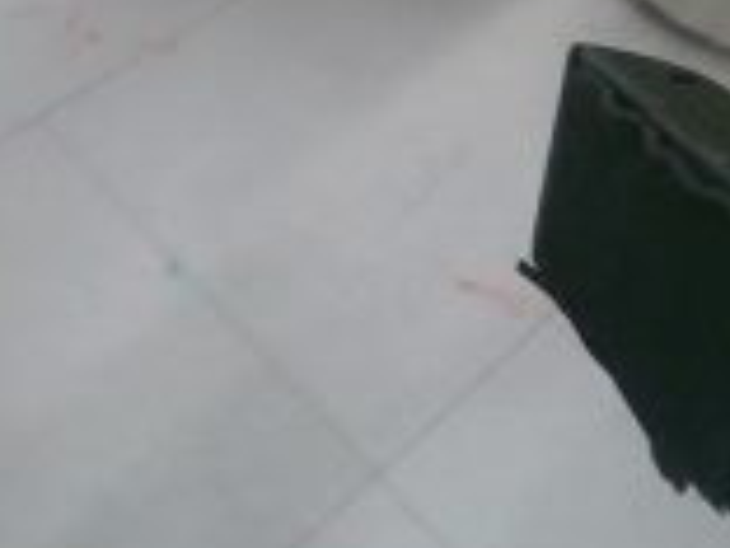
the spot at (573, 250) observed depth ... 11.6 cm.
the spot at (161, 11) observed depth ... 21.0 cm.
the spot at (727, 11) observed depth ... 22.2 cm.
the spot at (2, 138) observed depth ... 18.6 cm.
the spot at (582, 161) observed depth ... 11.3 cm.
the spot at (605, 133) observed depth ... 10.9 cm.
